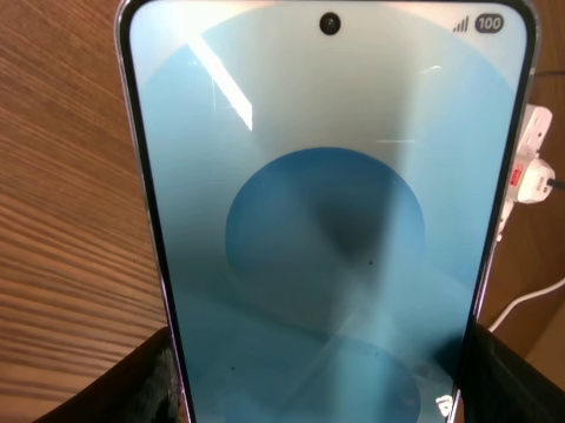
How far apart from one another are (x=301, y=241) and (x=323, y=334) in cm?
2.4

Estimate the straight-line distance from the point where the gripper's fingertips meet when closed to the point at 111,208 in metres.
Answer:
0.189

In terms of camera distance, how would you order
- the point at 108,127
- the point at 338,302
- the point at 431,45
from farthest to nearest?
the point at 108,127, the point at 338,302, the point at 431,45

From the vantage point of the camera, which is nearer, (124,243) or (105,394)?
(105,394)

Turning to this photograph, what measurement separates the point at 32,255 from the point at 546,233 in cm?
66.4

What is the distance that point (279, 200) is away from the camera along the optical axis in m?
0.076

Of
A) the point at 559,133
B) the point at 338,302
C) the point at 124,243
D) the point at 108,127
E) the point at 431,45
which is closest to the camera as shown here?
the point at 431,45

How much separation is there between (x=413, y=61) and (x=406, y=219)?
30 millimetres

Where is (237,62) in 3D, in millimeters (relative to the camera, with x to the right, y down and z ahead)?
(-8, -26, 67)

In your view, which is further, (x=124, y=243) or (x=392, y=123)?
(x=124, y=243)

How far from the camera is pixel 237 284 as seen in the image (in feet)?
0.273

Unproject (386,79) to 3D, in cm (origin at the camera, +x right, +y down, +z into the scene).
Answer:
(1.8, -2.3, 6.5)

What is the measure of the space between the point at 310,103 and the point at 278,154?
0.011 m

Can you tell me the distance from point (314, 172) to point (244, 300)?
33 millimetres

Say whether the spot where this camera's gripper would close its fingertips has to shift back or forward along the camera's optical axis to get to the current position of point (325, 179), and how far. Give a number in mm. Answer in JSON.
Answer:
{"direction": "back", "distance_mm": 22}

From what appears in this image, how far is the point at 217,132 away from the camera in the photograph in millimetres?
71

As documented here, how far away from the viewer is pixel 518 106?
0.065 metres

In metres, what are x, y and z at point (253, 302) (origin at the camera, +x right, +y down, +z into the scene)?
(-0.006, 0.020, 0.085)

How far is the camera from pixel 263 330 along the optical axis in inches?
3.44

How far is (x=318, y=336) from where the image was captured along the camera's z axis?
8.7 centimetres

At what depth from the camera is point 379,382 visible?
0.295 ft

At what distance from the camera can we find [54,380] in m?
0.268

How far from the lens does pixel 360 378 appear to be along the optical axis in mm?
90

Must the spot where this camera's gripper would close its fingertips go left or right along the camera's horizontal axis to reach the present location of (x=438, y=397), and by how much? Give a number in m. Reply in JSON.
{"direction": "right", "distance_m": 0.029}

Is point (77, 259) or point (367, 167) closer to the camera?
point (367, 167)

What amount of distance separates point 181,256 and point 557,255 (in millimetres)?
757

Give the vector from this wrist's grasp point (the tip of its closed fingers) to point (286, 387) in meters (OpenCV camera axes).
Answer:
(-0.008, 0.009, -0.002)
